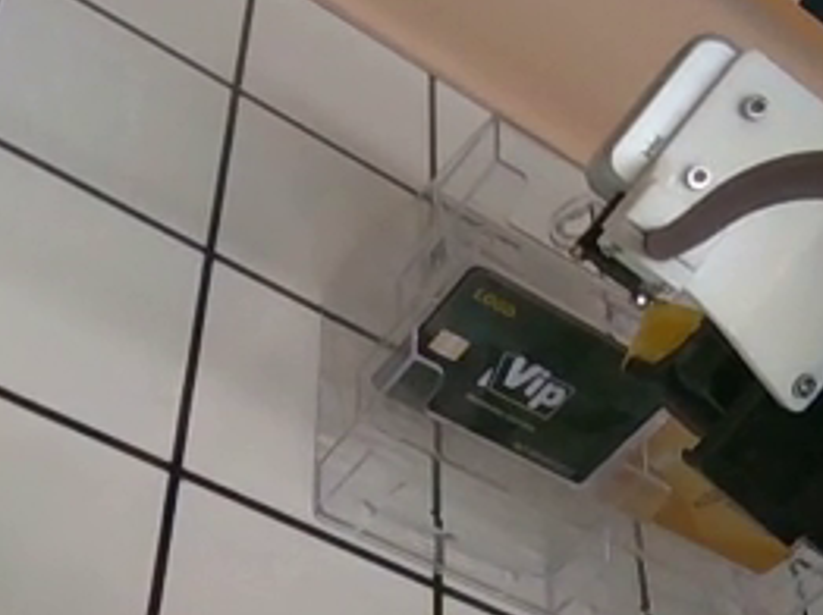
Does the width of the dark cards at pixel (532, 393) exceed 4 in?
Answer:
nope
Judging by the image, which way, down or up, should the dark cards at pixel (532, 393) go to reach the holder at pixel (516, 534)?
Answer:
down
